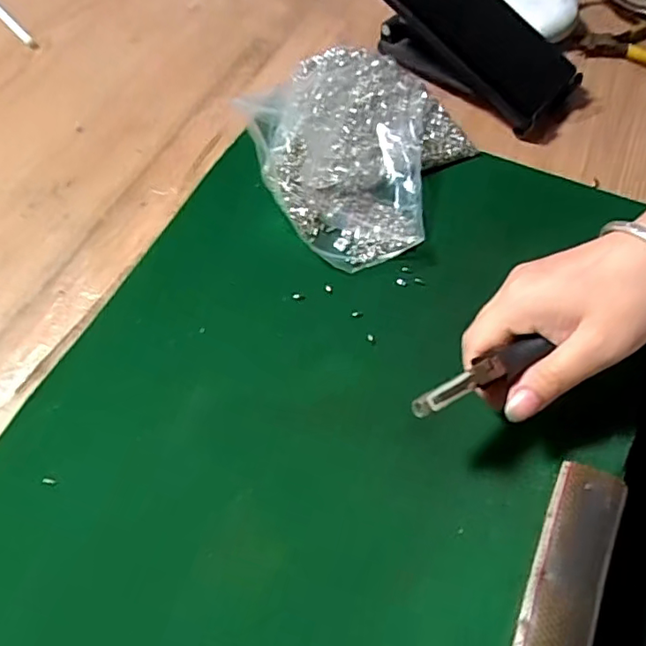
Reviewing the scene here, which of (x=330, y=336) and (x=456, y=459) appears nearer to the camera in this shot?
(x=456, y=459)

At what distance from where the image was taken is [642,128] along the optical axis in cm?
43.2

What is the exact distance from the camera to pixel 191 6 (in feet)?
1.711

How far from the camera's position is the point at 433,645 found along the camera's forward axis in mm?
275

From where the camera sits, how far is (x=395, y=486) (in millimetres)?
311

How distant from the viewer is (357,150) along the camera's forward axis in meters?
0.397

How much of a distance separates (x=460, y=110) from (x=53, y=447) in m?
0.368

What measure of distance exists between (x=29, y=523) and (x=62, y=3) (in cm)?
45.2

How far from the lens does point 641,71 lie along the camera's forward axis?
1.512 feet

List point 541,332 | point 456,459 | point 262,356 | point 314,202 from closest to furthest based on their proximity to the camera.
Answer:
point 541,332
point 456,459
point 262,356
point 314,202

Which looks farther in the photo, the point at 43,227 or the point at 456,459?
the point at 43,227

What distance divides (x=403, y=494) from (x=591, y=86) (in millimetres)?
356

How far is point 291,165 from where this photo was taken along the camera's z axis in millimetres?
402

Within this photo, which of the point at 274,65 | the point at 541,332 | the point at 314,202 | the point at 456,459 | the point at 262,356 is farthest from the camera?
the point at 274,65

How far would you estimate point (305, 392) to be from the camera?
337 mm

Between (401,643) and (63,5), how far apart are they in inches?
22.32

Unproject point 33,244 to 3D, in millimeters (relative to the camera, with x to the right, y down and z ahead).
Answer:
(-190, -52, 395)

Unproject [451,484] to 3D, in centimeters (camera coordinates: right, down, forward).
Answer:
(6.9, 8.6, 30.9)

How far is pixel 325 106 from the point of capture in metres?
0.408

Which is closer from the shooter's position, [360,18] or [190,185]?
[190,185]

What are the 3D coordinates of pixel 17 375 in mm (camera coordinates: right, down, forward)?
(-177, 30, 350)

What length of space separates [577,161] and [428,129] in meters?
0.117

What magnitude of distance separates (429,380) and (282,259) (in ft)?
0.391
